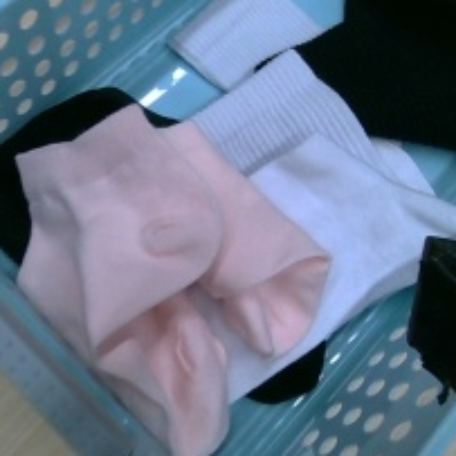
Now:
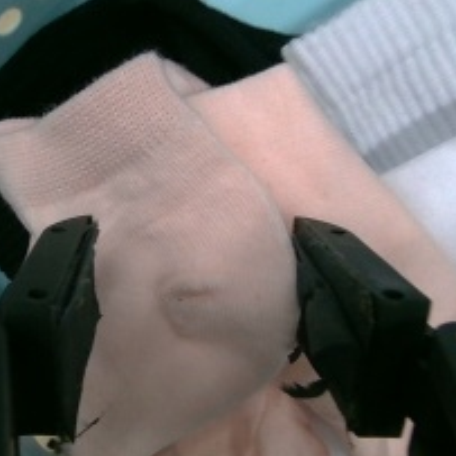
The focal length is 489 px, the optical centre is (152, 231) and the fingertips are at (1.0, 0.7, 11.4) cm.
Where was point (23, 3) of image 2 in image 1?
[34, 97]
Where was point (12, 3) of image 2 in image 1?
[29, 96]
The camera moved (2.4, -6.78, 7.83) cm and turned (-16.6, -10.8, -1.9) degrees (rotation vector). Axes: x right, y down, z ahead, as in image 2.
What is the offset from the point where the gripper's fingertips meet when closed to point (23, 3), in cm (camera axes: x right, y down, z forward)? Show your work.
Match in image 1: (34, 97)
Lens distortion: small
With the camera's turn undone = (34, 97) rotated by (16.6, 10.8, 1.9) degrees = (127, -70)
Parallax in x = 127 - 23 = 104 px
Pixels from centre = 127 - 152 = -25 px
Depth = (focal length × move right - pixels from centre × move ahead) / parallax = (489 × 2.4 - (-25) × 7.83) / 104 = (1173.6 - (-195.75)) / 104 = 1369.35 / 104 = 13.2 cm
Right of the camera = (x - centre x) × depth / focal length = (23 - 152) × 13.2 / 489 = -3.5 cm
Down from the camera = (y - centre y) × depth / focal length = (3 - 231) × 13.2 / 489 = -6.2 cm
Offset = (right, down, depth) - fingertips = (-3.5, -6.2, 13.2) - (1.0, 0.7, 11.4) = (-4.5, -6.9, 1.8) cm
Is that point where the fingertips would close? no
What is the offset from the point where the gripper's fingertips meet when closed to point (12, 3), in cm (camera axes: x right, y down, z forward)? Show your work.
Match in image 1: (29, 96)
Lens distortion: small
With the camera's turn undone = (29, 96) rotated by (16.6, 10.8, 1.9) degrees = (122, -71)
Parallax in x = 122 - 12 = 110 px
Pixels from centre = 122 - 152 = -30 px
Depth = (focal length × move right - pixels from centre × move ahead) / parallax = (489 × 2.4 - (-30) × 7.83) / 110 = (1173.6 - (-234.9)) / 110 = 1408.5 / 110 = 12.8 cm
Right of the camera = (x - centre x) × depth / focal length = (12 - 152) × 12.8 / 489 = -3.7 cm
Down from the camera = (y - centre y) × depth / focal length = (3 - 231) × 12.8 / 489 = -6.0 cm
Offset = (right, down, depth) - fingertips = (-3.7, -6.0, 12.8) - (1.0, 0.7, 11.4) = (-4.7, -6.7, 1.4) cm
Is that point where the fingertips would close? no
